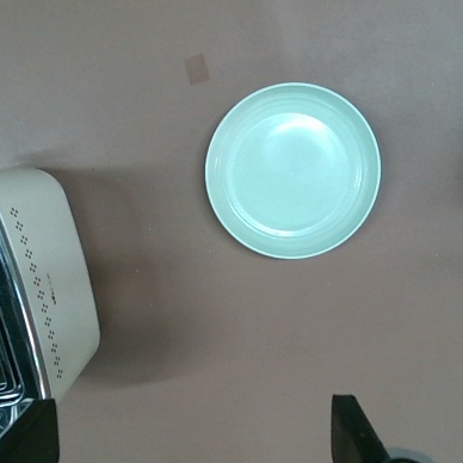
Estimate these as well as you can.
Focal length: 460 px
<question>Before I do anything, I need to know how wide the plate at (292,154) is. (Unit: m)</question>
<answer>approx. 0.198 m</answer>
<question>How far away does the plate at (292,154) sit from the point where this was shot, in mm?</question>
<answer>approx. 538 mm</answer>
